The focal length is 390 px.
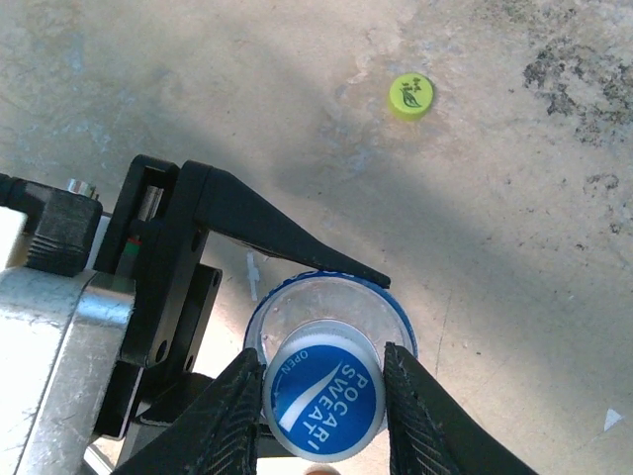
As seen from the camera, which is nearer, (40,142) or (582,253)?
(582,253)

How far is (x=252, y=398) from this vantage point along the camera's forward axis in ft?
0.28

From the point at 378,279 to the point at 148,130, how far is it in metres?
0.21

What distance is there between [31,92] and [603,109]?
40.9cm

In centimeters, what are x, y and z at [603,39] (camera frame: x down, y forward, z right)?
(-13.7, 26.9, 20.1)

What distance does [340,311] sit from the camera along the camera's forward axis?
0.13 meters

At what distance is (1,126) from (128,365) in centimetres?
25.2

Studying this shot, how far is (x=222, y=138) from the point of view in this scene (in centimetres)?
27.2

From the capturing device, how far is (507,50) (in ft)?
0.89

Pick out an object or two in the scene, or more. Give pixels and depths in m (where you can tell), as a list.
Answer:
- green cap (410, 96): 0.258 m
- clear bottle (396, 322)
- blue cap (324, 401): 0.091 m

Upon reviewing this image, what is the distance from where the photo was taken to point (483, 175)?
26.1 cm

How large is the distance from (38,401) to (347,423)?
0.06 metres

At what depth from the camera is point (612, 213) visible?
0.832 feet

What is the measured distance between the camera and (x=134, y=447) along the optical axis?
12.0 centimetres

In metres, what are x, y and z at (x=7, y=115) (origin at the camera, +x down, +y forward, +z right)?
(-0.088, 0.282, -0.228)

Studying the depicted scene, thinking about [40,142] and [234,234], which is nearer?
[234,234]

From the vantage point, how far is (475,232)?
0.26m

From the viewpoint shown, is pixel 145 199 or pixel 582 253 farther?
pixel 582 253
